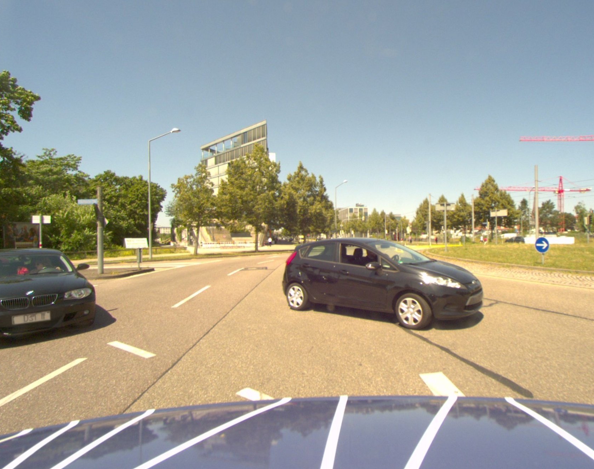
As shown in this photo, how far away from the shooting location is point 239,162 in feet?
128

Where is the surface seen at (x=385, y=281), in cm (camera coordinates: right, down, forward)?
(149, 77, 510)

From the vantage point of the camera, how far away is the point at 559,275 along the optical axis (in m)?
9.19

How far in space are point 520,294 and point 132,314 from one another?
30.2 ft

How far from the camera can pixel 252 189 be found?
38.9 metres

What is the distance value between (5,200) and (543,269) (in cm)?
4044

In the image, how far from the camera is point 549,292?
7.32 m

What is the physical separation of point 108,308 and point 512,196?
2942 inches

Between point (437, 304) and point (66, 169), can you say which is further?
point (66, 169)

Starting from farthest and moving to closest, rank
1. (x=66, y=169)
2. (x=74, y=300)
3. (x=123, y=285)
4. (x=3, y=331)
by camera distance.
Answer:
(x=66, y=169) > (x=123, y=285) > (x=74, y=300) > (x=3, y=331)

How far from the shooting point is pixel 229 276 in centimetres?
1422

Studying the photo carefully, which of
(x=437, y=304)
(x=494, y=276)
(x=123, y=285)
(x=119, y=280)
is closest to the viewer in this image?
(x=437, y=304)

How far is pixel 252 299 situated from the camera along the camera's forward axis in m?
8.66

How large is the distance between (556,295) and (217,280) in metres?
11.0

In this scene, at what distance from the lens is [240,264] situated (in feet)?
66.6

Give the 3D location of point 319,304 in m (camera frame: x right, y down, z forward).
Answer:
(0.48, 1.30, 5.98)

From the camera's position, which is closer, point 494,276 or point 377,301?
point 377,301

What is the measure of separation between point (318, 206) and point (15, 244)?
3044cm

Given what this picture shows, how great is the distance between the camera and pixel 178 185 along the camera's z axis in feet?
103

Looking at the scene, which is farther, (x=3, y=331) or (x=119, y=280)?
(x=119, y=280)

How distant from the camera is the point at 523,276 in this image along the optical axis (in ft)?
31.6

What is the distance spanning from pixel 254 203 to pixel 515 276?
29995 mm

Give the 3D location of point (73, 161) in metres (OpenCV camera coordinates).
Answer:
(-35.05, -11.80, 58.07)
